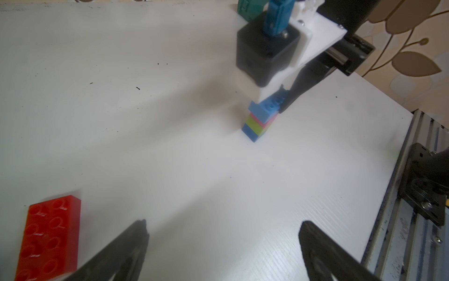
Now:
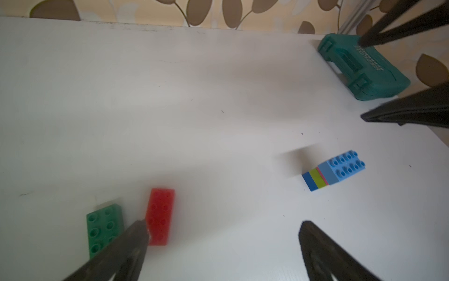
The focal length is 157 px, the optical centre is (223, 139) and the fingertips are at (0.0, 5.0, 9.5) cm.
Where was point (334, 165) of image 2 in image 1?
[270, 108]
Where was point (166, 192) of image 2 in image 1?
[54, 202]
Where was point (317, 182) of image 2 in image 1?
[255, 130]
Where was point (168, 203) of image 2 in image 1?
[60, 216]
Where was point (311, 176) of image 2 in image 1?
[249, 126]
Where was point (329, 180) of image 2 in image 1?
[266, 122]
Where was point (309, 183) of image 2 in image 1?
[250, 134]
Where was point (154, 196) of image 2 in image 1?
[32, 215]
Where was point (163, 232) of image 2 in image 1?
[55, 258]
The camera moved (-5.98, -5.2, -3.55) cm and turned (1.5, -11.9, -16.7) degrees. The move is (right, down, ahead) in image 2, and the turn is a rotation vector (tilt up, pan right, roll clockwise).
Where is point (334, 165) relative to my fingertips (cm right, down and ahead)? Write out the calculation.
In image 1: (270, 108)
Lens distortion: small, but non-square pixels can throw off triangulation
Depth ≈ 23.5 cm
Right of the camera ≈ 16.6 cm
Down from the camera ≈ 3.6 cm
Offset = (right, down, depth) − fingertips = (16.6, 3.6, 23.5) − (0.0, 5.0, 9.5) = (16.6, -1.4, 14.0) cm
Between the fingers? no
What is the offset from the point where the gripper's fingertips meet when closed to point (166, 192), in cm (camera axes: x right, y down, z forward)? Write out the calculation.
In image 1: (54, 202)
Lens distortion: small
With the camera's turn undone = (54, 202) rotated by (-1.5, 11.9, 16.7) degrees = (102, 157)
Shift in x = 102 − 166 = -64 px
Pixels from centre = 102 − 223 = -121 px
Depth = (focal length × move right − pixels from centre × move ahead) / shift = (157 × (-5.98) − (-121) × (-3.55)) / (-64) = (-938.86 − 429.55) / (-64) = -1368.41 / (-64) = 21.4 cm
Right of the camera ≈ -7.8 cm
Down from the camera ≈ 6.7 cm
Offset = (right, down, depth) − fingertips = (-7.8, 6.7, 21.4) − (0.0, 5.0, 9.5) = (-7.8, 1.7, 11.9) cm
Between the fingers? no
